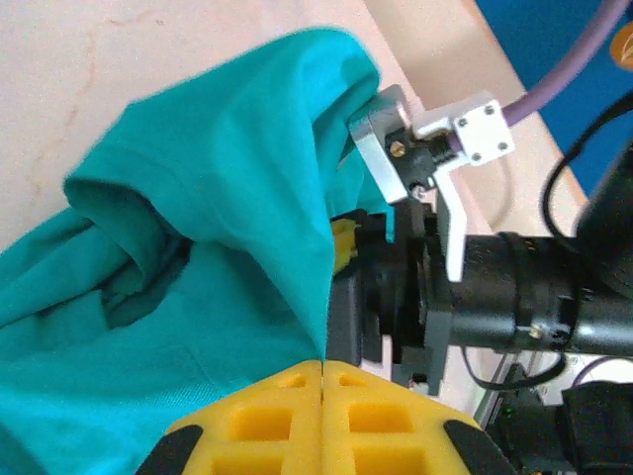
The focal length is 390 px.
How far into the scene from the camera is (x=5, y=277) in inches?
7.79

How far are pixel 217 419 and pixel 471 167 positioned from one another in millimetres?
673

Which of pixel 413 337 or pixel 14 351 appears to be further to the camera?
pixel 14 351

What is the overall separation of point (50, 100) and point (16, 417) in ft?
0.624

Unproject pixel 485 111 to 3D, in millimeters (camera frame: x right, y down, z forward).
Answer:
(58, -44, 134)

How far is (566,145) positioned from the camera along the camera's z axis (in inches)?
22.38

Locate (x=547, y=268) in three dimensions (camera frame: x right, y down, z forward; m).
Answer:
(0.103, 0.014, 0.172)

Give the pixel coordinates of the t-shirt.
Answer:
(219, 198)

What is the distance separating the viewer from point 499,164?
632 millimetres

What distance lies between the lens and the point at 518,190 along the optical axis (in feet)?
2.064

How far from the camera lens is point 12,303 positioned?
7.47 inches

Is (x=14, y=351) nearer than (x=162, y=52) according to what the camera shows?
Yes

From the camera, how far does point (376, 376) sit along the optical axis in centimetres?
8.1

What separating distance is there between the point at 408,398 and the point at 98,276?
0.659 ft

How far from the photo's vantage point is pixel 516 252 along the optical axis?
178 millimetres

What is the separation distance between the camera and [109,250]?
0.218 metres

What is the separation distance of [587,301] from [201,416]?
0.546 ft

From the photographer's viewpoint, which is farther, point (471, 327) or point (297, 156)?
point (471, 327)
